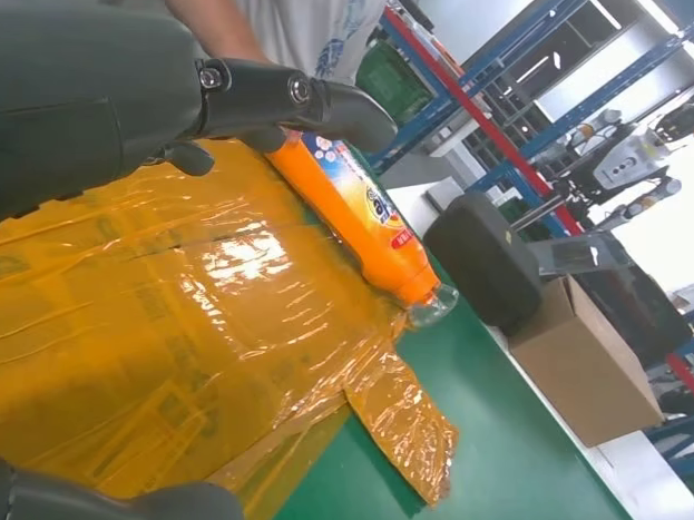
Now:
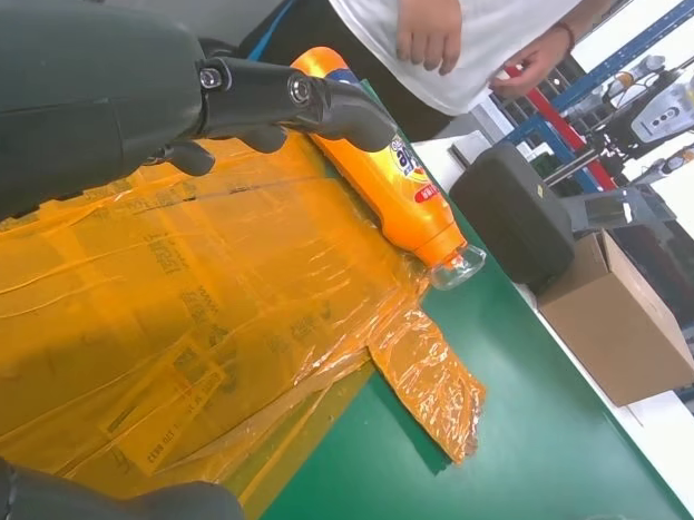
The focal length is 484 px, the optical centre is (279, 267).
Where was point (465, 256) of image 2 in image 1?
[439, 296]
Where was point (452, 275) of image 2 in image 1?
[429, 313]
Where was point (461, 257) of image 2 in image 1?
[436, 297]
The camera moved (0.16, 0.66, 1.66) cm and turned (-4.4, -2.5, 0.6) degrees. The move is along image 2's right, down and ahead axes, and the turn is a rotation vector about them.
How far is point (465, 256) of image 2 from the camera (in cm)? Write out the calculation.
Match in image 1: (439, 296)
Lens distortion: small
Without the rotation = (439, 296) rotated by (4.4, 2.5, -0.6) degrees = (463, 257)
Parallax in x = 463 - 465 = -2 px, too small to triangulate
Estimated depth ~ 53.7 cm
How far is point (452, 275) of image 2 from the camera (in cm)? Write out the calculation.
Match in image 1: (429, 313)
Lens distortion: small
Without the rotation = (429, 313) rotated by (4.4, 2.5, -0.6) degrees = (452, 274)
Parallax in y = 274 - 275 = -1 px, too small to triangulate
Estimated depth ~ 53.8 cm
